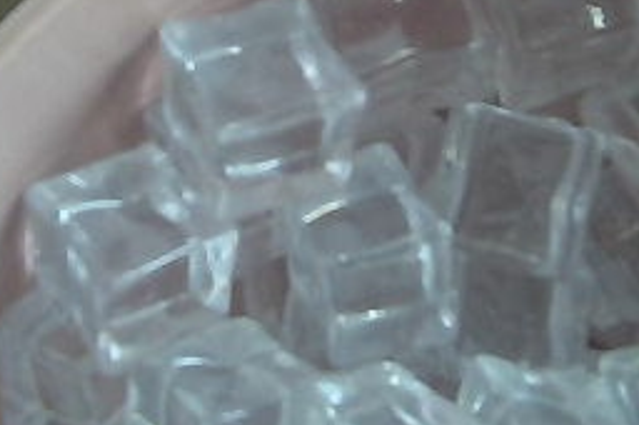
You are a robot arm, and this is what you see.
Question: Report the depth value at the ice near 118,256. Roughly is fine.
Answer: Approx. 6 inches

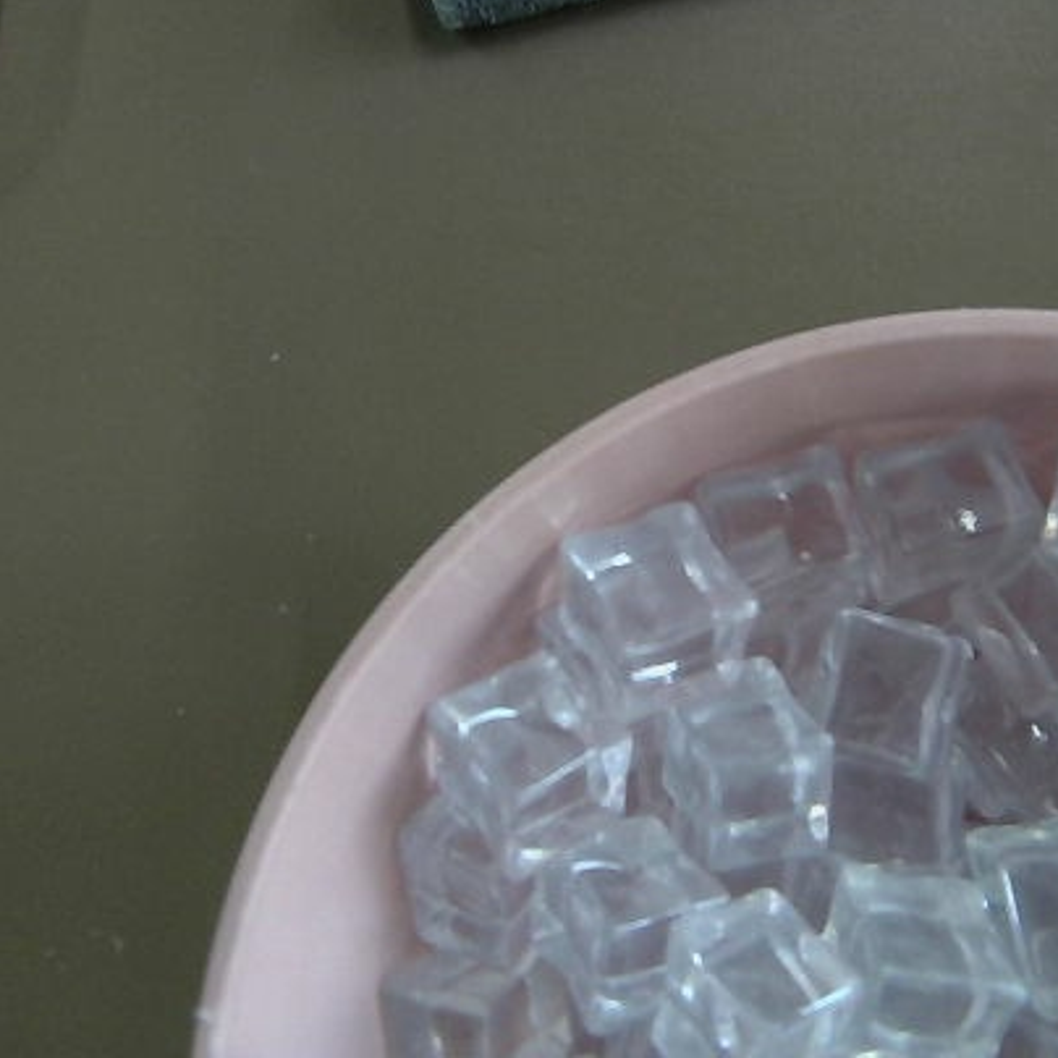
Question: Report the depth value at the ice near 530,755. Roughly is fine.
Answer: Approx. 7 inches

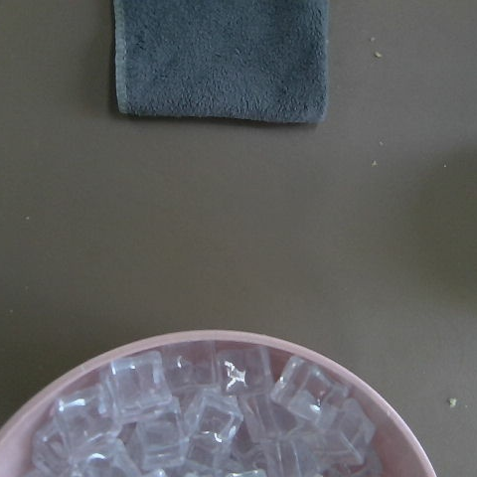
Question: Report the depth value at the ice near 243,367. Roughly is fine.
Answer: Approx. 8 inches

